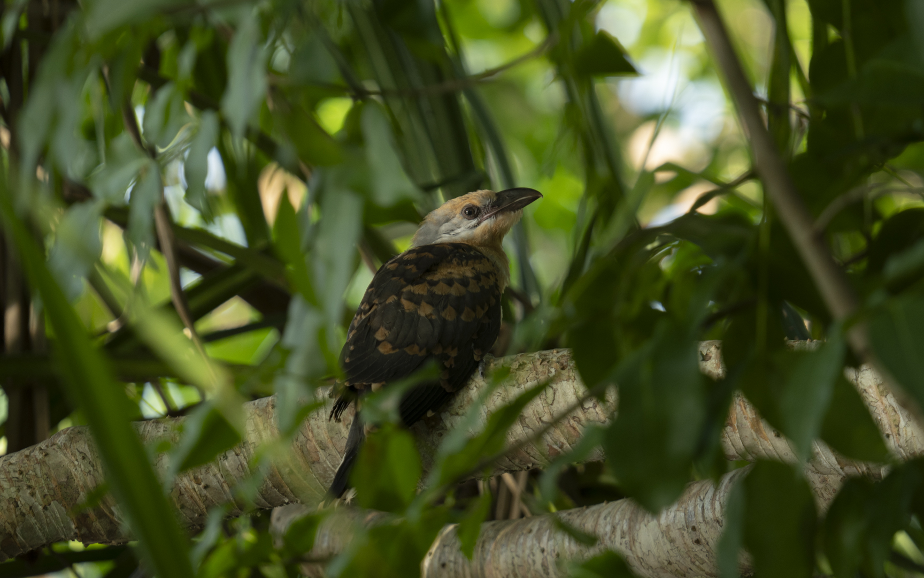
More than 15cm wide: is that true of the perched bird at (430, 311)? no
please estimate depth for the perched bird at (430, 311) It's 78.1cm away.
